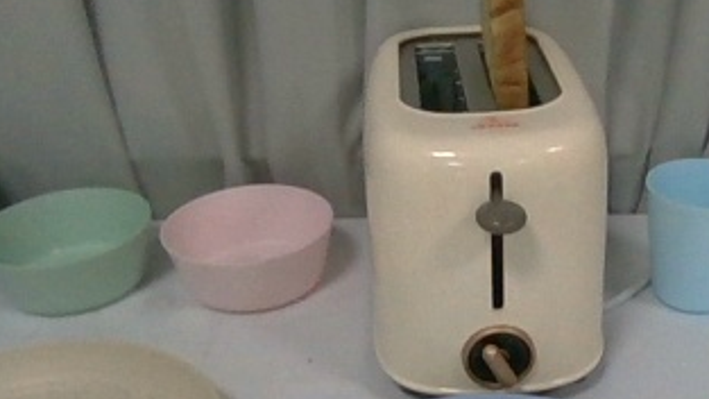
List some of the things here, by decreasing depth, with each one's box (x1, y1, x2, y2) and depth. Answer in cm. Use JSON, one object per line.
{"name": "pink bowl", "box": [161, 184, 333, 313], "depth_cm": 67.1}
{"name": "cream toaster", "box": [365, 27, 607, 394], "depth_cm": 43.5}

